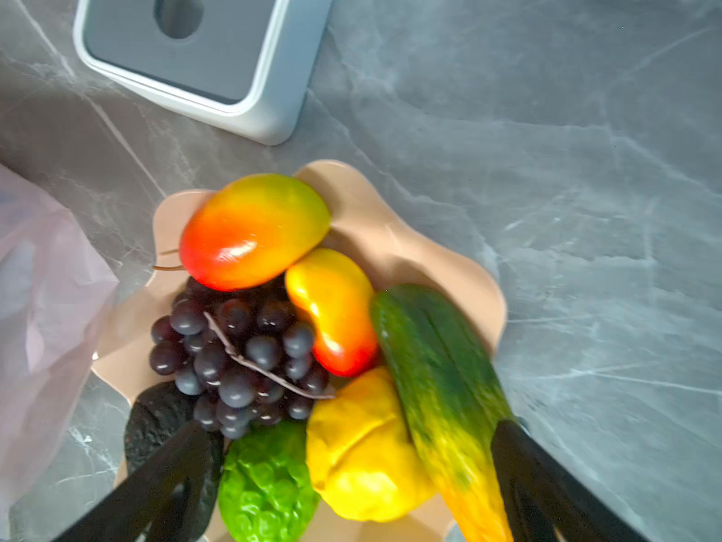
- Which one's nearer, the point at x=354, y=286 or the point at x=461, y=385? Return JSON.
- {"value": "point at x=461, y=385"}
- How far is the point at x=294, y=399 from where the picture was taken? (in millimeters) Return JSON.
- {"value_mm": 190}
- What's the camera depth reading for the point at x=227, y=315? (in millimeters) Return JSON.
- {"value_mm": 153}
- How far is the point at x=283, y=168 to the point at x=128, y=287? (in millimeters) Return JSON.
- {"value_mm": 163}
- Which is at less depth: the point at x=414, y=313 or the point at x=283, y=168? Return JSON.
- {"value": "point at x=414, y=313"}
